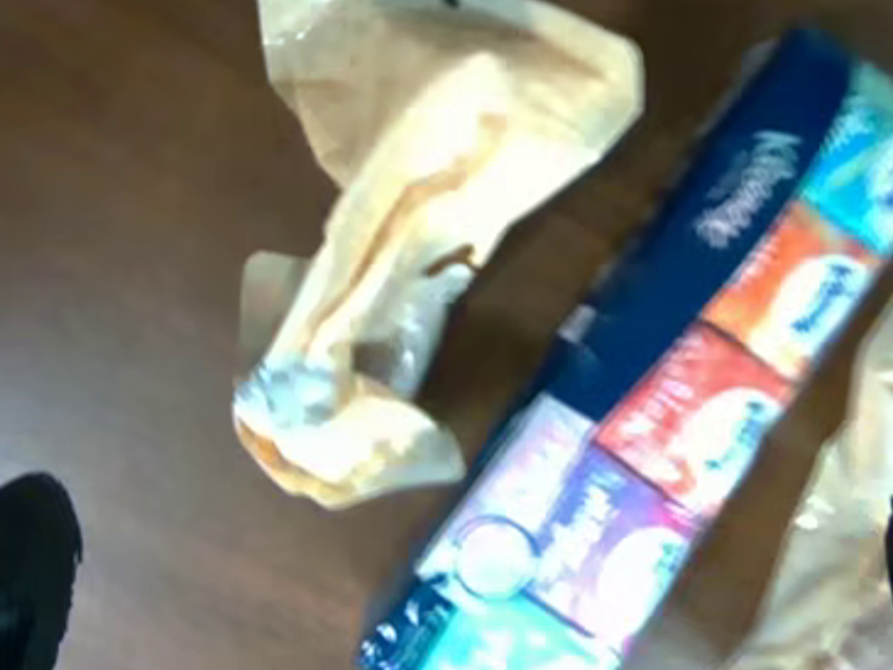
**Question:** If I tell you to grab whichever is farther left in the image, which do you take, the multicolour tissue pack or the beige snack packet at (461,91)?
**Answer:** The beige snack packet

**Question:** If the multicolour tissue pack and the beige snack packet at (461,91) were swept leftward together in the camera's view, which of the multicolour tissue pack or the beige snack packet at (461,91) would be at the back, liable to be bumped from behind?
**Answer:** The multicolour tissue pack

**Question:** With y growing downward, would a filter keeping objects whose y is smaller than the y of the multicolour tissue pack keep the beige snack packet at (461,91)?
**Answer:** Yes

